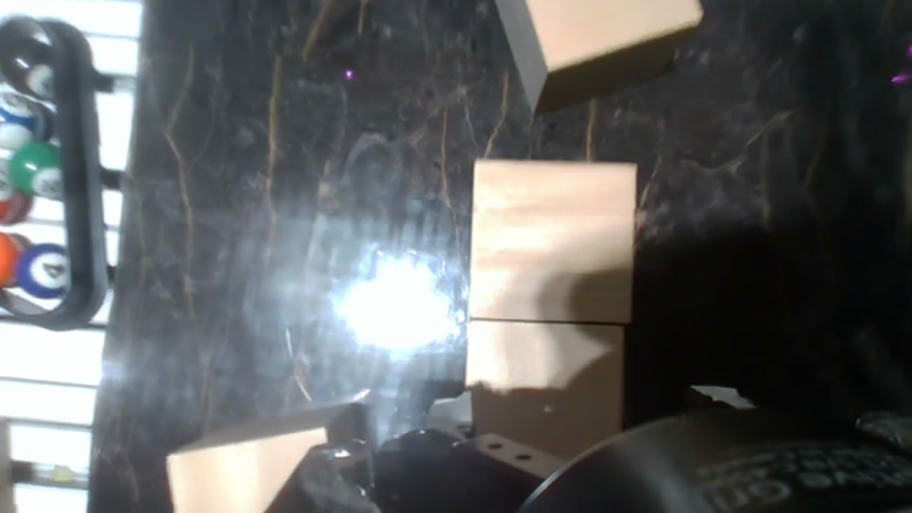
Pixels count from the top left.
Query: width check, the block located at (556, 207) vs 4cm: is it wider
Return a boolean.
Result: True
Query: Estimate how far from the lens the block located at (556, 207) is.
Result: 0.240m.
